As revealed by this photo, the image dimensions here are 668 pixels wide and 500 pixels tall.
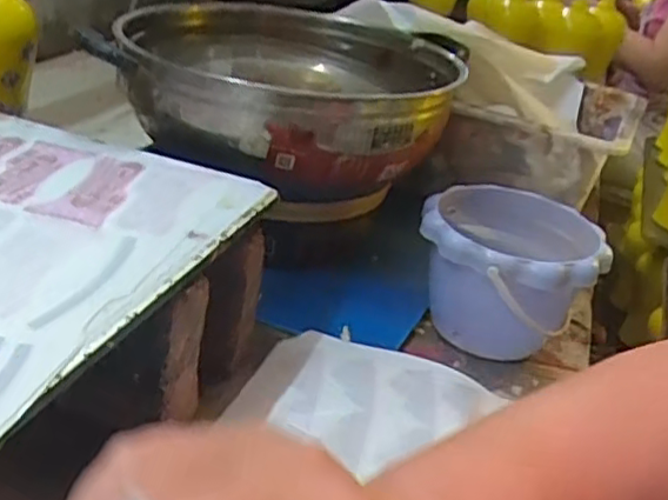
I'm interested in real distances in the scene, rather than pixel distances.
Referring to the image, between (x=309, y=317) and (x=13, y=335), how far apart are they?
1.050 feet

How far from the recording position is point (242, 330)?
1.775 ft

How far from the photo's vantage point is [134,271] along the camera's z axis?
0.42 metres

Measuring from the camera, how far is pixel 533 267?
0.56 meters

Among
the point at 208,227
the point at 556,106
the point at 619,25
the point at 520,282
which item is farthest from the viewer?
the point at 619,25

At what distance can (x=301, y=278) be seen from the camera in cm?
68.4

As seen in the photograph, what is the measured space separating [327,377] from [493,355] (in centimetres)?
15.8

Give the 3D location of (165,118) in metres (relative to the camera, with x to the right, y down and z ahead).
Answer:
(-0.143, -0.112, 0.619)

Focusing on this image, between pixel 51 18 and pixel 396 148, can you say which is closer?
pixel 396 148

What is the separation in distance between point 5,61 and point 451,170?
0.51m

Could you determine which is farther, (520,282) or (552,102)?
(552,102)

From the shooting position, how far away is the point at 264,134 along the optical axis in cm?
58.2

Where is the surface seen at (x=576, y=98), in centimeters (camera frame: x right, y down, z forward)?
(34.8, -21.7, 105.4)

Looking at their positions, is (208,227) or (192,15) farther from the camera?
(192,15)

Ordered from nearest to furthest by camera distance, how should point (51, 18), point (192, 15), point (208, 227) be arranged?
point (208, 227) < point (192, 15) < point (51, 18)

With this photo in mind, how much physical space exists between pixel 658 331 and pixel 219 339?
82.2cm

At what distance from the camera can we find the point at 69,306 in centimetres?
38.8

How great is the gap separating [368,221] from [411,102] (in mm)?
189

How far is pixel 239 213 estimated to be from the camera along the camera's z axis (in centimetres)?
50.9

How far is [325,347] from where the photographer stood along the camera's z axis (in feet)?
2.01

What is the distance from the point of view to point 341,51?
2.982 feet

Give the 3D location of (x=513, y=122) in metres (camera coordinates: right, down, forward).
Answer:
(0.205, -0.145, 0.842)

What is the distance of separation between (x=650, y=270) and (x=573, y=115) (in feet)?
1.37
